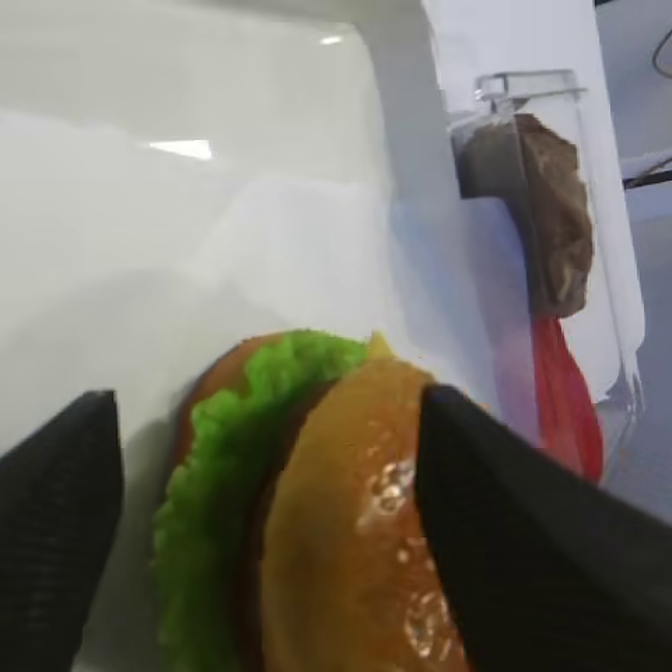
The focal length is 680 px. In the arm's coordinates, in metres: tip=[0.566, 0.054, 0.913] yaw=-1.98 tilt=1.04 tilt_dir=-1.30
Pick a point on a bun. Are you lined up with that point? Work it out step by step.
Bun: at (353, 601)
Where the gripper would land if lowered vertically: (65, 460)
Offset right in the picture ≈ 0.019 m
Offset up in the picture ≈ -0.026 m
Picture right, in the arm's axes = (cos(yaw), sin(yaw)) = (cos(-1.98), sin(-1.98)) = (-0.398, -0.917)
Picture up, in the arm's axes = (-sin(yaw), cos(yaw)) = (0.917, -0.398)
Move = offset right × picture right + offset up × picture up = 0.019 × (-0.398, -0.917) + (-0.026) × (0.917, -0.398) = (-0.031, -0.007) m
New position = tip + move = (0.566, 0.054) + (-0.031, -0.007) = (0.535, 0.047) m
Length of the move = √((-0.031)² + (-0.007)²) = 0.032 m
Lined up (within 0.02 m)? 0.032 ≥ 0.02, so no
